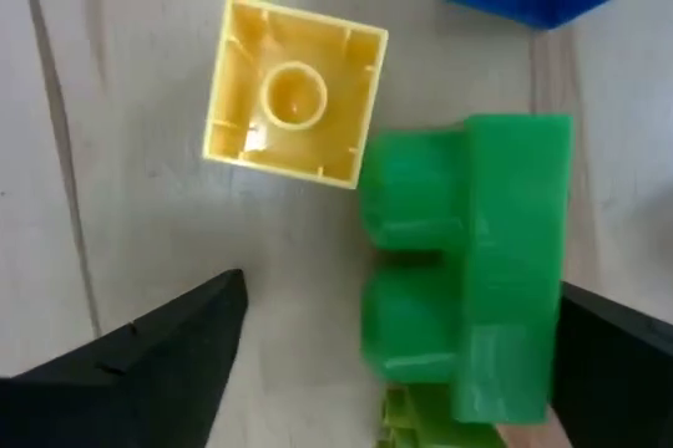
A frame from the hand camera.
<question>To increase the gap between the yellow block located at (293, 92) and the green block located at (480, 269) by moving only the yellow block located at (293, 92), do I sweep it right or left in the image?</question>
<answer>Left.</answer>
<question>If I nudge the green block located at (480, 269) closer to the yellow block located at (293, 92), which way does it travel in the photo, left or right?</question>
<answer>Left.</answer>
